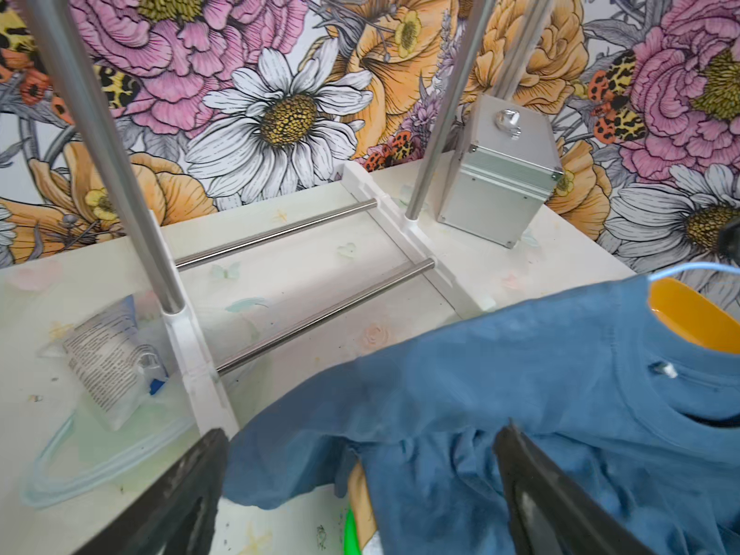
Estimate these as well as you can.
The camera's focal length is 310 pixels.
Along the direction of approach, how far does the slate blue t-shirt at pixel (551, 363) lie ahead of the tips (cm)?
9.1 cm.
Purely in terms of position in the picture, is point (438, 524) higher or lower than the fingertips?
Lower.
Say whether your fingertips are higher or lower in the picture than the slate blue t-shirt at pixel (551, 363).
Lower.
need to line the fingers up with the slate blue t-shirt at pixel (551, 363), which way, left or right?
Right.
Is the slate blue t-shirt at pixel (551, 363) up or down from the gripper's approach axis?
Down.
